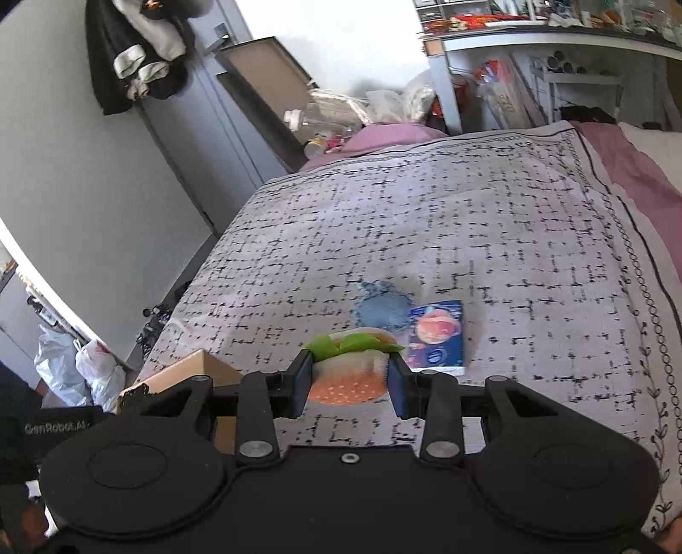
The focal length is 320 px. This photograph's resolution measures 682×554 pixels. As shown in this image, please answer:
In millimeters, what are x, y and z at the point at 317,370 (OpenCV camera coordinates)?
(-14, 37, 127)

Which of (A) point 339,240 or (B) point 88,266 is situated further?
(B) point 88,266

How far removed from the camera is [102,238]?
1.11 m

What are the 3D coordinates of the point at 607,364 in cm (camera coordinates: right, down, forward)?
(23.3, 7.6, 21.1)

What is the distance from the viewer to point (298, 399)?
0.10 metres

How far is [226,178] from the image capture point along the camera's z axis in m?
1.48

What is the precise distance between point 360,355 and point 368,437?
0.17m

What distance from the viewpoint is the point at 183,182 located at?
5.043 ft

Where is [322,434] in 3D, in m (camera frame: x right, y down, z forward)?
(-0.026, 0.147, 0.279)

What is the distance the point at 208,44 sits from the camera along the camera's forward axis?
37.55 inches

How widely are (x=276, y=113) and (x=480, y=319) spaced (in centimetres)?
81.9

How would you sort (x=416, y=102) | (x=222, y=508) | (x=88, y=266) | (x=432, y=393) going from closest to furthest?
(x=222, y=508) < (x=432, y=393) < (x=416, y=102) < (x=88, y=266)

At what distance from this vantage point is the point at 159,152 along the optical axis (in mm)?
1388

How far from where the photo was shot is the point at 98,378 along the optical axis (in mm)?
1029

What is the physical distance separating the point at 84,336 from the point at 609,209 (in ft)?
5.95

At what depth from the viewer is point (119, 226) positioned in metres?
1.19

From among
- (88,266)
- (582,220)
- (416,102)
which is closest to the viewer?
(582,220)

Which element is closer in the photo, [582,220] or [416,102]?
[582,220]

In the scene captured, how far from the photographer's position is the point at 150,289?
1.35m

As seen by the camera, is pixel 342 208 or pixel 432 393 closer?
pixel 432 393

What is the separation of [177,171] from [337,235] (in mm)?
1451

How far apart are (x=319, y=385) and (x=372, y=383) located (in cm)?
2.2

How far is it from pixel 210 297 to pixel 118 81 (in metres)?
1.21
